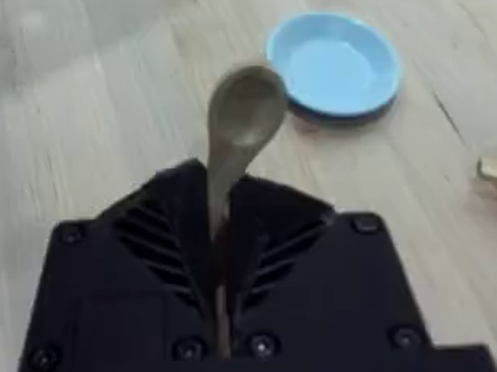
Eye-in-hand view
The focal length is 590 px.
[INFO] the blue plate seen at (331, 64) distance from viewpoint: 343 mm.
